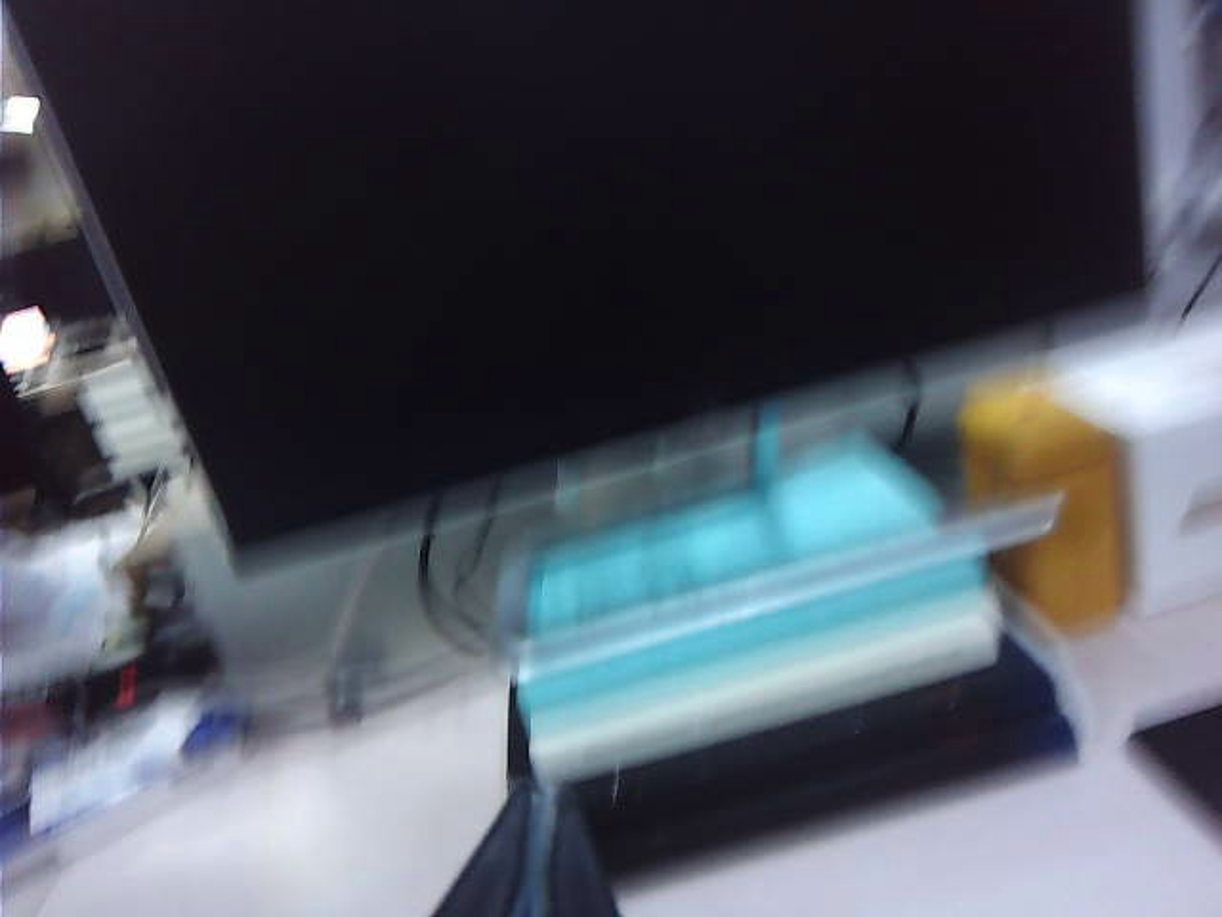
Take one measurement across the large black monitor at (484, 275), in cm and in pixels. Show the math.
Physical size ≈ 54.7 cm
Edges: (125, 275), (1144, 275)
Apparent size = 1144 − 125 = 1019 px
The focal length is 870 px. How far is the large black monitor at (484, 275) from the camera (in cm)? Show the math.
Depth = focal length × physical size / apparent size = 870 × 54.7 / 1019 = 46.7 cm
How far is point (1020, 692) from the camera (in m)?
0.45
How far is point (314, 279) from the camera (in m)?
0.44
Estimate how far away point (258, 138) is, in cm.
41.2
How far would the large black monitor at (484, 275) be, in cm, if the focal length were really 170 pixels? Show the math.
Depth = focal length × physical size / apparent size = 170 × 54.7 / 1019 = 9.1 cm
